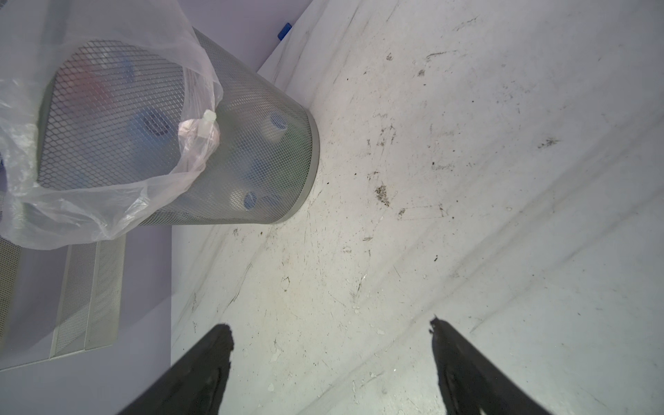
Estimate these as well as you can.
Now determine: the spot at pixel <278, 40> or the spot at pixel <272, 170>, which is farther from the camera? the spot at pixel <278, 40>
Which of the spot at pixel <109, 300> or the spot at pixel <252, 357> is the shorter distance from the camera? the spot at pixel <252, 357>
What's the camera's distance to the spot at pixel <403, 280>? Measure in inches. about 10.2 inches
does the camera sit more than 9 inches from the spot at pixel <346, 266>
Answer yes or no. yes
Quick one: depth of the spot at pixel <346, 118>? Measure in inches. about 13.5 inches
